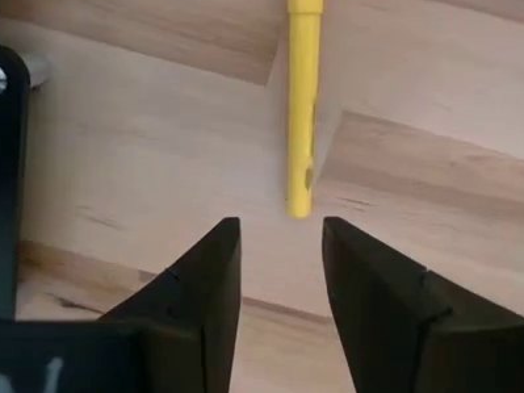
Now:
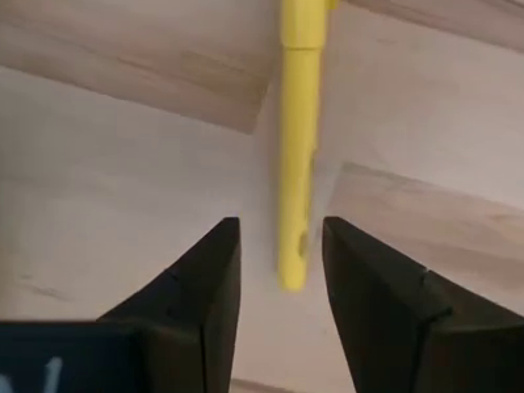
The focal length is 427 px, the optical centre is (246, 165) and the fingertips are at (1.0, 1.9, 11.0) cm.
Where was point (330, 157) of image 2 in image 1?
[331, 106]
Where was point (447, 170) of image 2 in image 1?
[435, 118]
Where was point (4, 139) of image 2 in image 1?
[70, 92]
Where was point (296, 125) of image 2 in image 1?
[300, 77]
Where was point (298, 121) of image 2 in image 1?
[302, 74]
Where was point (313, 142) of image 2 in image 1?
[315, 94]
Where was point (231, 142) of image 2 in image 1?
[249, 93]
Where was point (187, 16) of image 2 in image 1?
out of view
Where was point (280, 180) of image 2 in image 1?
[289, 125]
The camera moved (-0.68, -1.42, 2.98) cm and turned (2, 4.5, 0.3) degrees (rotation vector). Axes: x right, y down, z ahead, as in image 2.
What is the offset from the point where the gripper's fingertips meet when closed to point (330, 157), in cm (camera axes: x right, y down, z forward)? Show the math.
Match in image 1: (331, 106)
Lens distortion: small
With the camera's turn undone = (331, 106) rotated by (-2, -4.5, -0.3) degrees = (296, 121)
Shift in y = 121 - 157 = -36 px
Pixels from centre = 121 - 165 = -44 px
Depth = (focal length * move down - pixels from centre * move ahead) / shift = (427 * (-1.42) - (-44) * 2.98) / (-36) = (-606.34 - (-131.12)) / (-36) = -475.22 / (-36) = 13.2 cm
Right of the camera = (x - centre x) * depth / focal length = (330 - 246) * 13.2 / 427 = 2.6 cm
Down from the camera = (y - centre y) * depth / focal length = (157 - 165) * 13.2 / 427 = -0.2 cm
Offset = (right, down, depth) - fingertips = (2.6, -0.2, 13.2) - (1.0, 1.9, 11.0) = (1.6, -2.1, 2.2) cm
Would the fingertips close on that exact spot? no
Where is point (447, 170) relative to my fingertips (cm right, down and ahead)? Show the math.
Match in image 1: (435, 118)
Lens distortion: small
With the camera's turn undone = (435, 118) rotated by (-2, -4.5, -0.3) degrees = (395, 133)
Shift in x = 395 - 447 = -52 px
Pixels from centre = 395 - 246 = 149 px
Depth = (focal length * move right - pixels from centre * move ahead) / shift = (427 * (-0.68) - 149 * 2.98) / (-52) = (-290.36 - 444.02) / (-52) = -734.38 / (-52) = 14.1 cm
Right of the camera = (x - centre x) * depth / focal length = (447 - 246) * 14.1 / 427 = 6.6 cm
Down from the camera = (y - centre y) * depth / focal length = (170 - 165) * 14.1 / 427 = 0.2 cm
Offset = (right, down, depth) - fingertips = (6.6, 0.2, 14.1) - (1.0, 1.9, 11.0) = (5.6, -1.7, 3.1) cm
Would the fingertips close on that exact spot? no
